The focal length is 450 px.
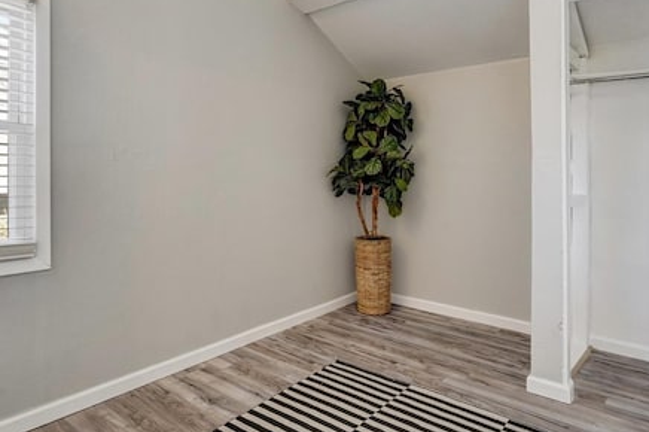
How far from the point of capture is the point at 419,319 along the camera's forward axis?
3.72m

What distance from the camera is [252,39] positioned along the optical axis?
3.01 meters

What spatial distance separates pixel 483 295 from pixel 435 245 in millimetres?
545

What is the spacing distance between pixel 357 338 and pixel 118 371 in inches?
61.9

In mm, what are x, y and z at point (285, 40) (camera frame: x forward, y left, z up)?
(3247, 295, 1305)

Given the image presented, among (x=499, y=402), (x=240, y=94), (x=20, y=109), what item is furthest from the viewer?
(x=240, y=94)

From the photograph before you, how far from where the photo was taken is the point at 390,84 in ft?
13.1

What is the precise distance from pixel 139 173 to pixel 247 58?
3.64 ft

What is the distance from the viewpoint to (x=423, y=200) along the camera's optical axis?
390cm

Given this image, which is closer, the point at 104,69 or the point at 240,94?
the point at 104,69

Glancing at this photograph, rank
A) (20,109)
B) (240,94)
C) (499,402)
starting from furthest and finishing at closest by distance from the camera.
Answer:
(240,94)
(499,402)
(20,109)

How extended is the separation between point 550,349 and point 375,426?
1029mm

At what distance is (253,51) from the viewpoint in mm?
3024

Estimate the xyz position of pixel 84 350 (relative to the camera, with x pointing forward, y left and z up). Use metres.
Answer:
(2.30, 1.20, -0.67)

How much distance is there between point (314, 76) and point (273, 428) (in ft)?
8.26

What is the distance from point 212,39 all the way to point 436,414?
2.47 m

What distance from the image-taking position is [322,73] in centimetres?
361

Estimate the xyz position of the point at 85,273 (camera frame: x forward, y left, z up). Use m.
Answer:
(2.28, 1.20, -0.28)

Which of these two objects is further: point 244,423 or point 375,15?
point 375,15

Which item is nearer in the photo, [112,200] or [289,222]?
[112,200]

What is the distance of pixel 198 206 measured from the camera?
2782 mm

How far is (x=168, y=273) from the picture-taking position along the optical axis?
2.66 meters

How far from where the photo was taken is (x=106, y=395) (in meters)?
2.40
